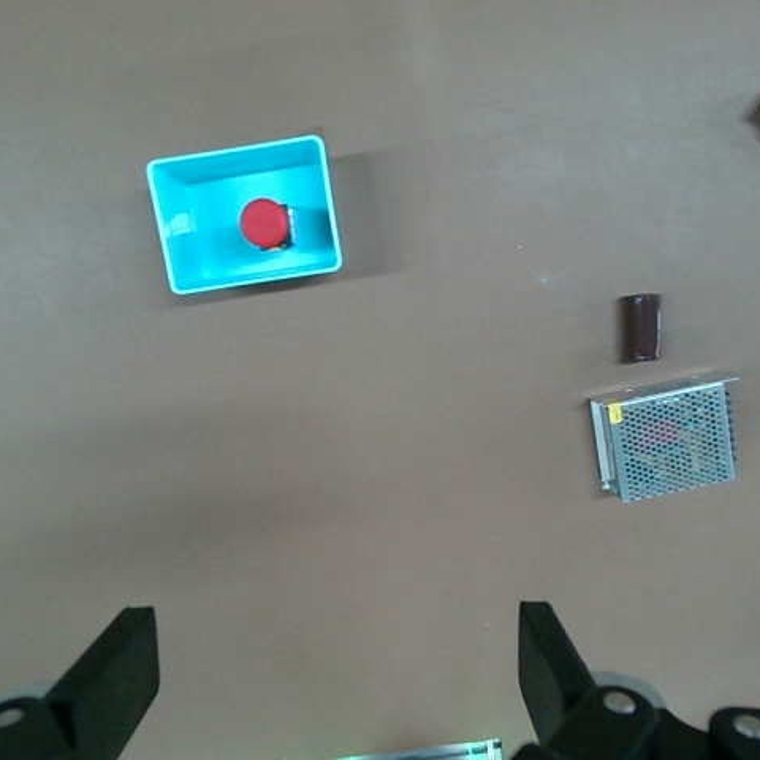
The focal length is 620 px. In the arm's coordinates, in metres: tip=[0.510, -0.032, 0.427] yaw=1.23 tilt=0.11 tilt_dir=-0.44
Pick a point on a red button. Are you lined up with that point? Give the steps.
Red button: pixel (265, 217)
Where the gripper would land: (374, 361)
Gap right in the picture ≈ -0.084 m
Gap up in the picture ≈ 0.132 m
Picture right, in the arm's axes = (cos(yaw), sin(yaw)) = (cos(1.23), sin(1.23)) = (0.334, 0.942)
Picture up, in the arm's axes = (-sin(yaw), cos(yaw)) = (-0.942, 0.334)
Move = gap right × picture right + gap up × picture up = -0.084 × (0.334, 0.942) + 0.132 × (-0.942, 0.334) = (-0.152, -0.035) m
New position = tip + move = (0.510, -0.032) + (-0.152, -0.035) = (0.358, -0.067) m
Distance to move = √((-0.152)² + (-0.035)²) = 0.156 m
Lined up (within 0.02 m)? 0.156 ≥ 0.02, so no
